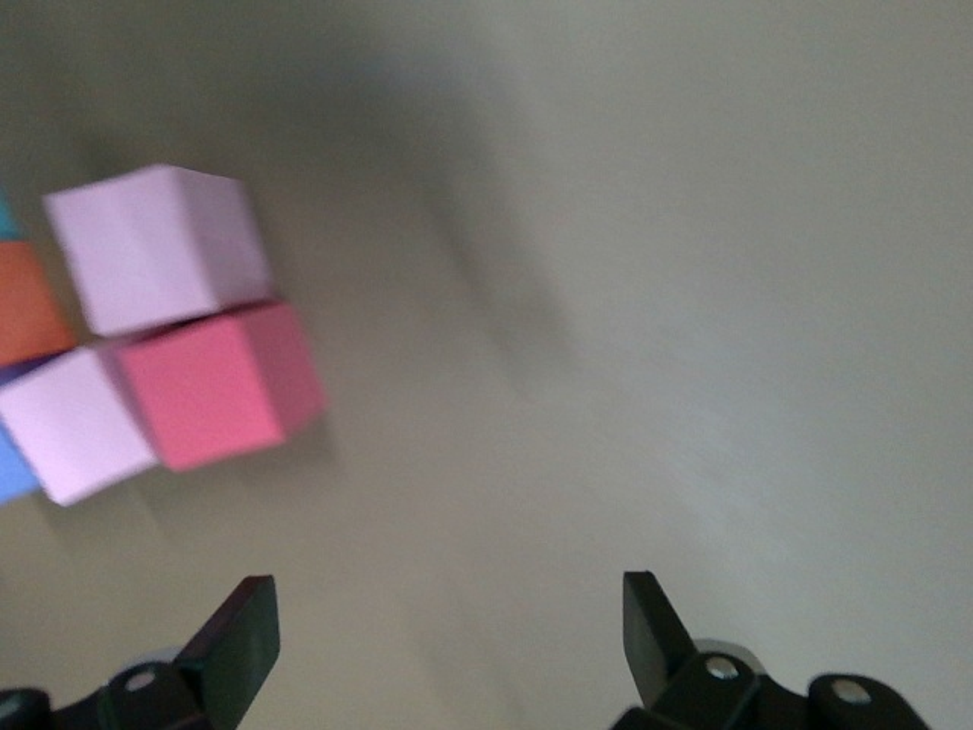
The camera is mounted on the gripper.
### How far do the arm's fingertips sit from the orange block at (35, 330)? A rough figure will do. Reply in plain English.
The orange block at (35, 330) sits 28 centimeters from the gripper's fingertips.

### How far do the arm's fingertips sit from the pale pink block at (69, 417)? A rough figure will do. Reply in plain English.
The pale pink block at (69, 417) sits 21 centimeters from the gripper's fingertips.

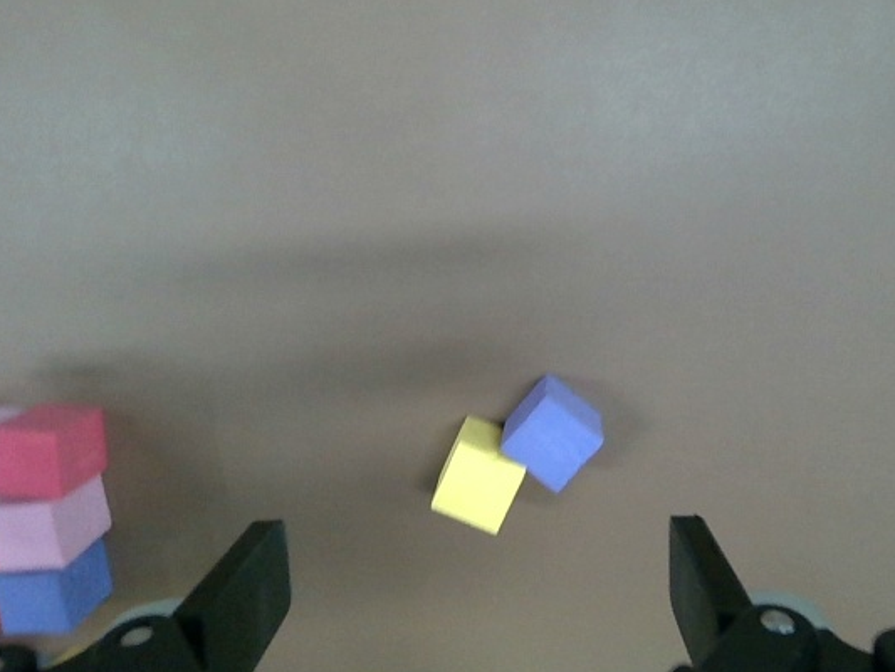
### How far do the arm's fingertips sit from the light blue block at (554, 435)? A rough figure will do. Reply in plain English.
The light blue block at (554, 435) sits 35 centimeters from the gripper's fingertips.

